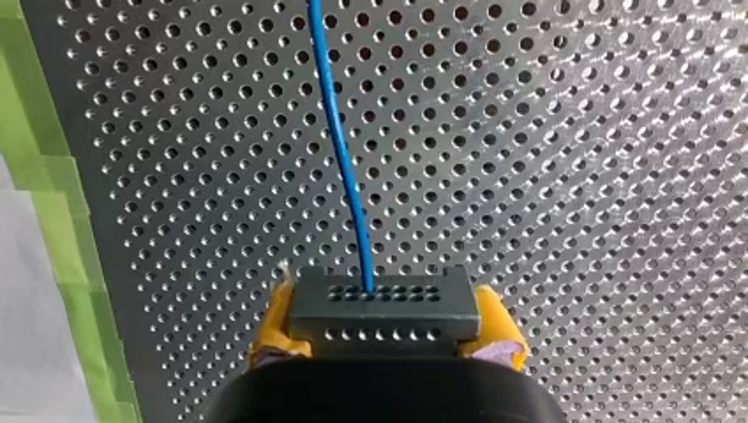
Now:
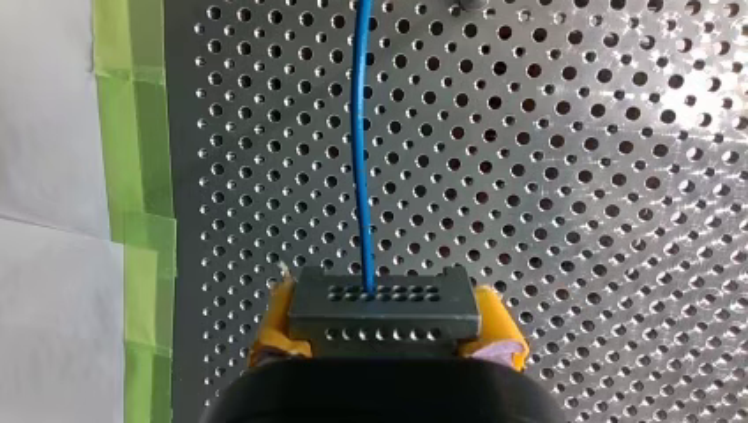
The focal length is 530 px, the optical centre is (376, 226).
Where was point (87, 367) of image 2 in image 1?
[30, 315]
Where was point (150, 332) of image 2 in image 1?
[79, 268]
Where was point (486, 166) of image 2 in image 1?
[364, 55]
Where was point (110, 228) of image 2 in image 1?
[11, 177]
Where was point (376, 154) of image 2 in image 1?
[254, 58]
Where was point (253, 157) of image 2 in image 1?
[132, 81]
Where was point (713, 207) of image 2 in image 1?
[583, 61]
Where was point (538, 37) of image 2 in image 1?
out of view
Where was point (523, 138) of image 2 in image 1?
[394, 20]
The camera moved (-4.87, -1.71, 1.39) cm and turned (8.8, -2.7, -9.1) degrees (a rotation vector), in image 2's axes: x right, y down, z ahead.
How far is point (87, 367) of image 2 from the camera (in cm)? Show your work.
In image 1: (30, 315)
Lens distortion: small
Corrected for the turn = (30, 315) rotated by (-8.8, 2.7, 9.1) degrees = (39, 342)
Parallax in x = 39 - 87 = -48 px
Pixels from centre = 39 - 376 = -337 px
Depth = (focal length * move right - pixels from centre * move ahead) / parallax = (530 * (-4.87) - (-337) * 1.39) / (-48) = (-2581.1 - (-468.43)) / (-48) = -2112.67 / (-48) = 44.0 cm
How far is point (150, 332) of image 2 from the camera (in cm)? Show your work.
In image 1: (79, 268)
Lens distortion: small
Corrected for the turn = (79, 268) rotated by (-8.8, 2.7, 9.1) degrees = (97, 303)
Parallax in x = 97 - 150 = -53 px
Pixels from centre = 97 - 376 = -279 px
Depth = (focal length * move right - pixels from centre * move ahead) / parallax = (530 * (-4.87) - (-279) * 1.39) / (-53) = (-2581.1 - (-387.81)) / (-53) = -2193.29 / (-53) = 41.4 cm
